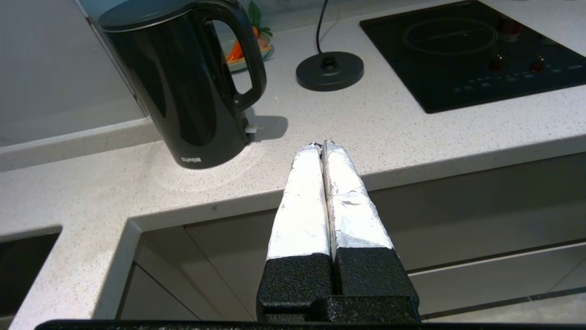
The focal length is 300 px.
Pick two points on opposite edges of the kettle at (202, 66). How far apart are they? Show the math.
Actual span ~ 16.5 cm
Edges: (141, 100), (254, 38)
Apparent span = sqrt((254 - 141)**2 + (100 - 38)**2) = 129 px
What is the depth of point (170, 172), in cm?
47.3
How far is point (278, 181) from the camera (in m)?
0.423
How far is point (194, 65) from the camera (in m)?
0.359
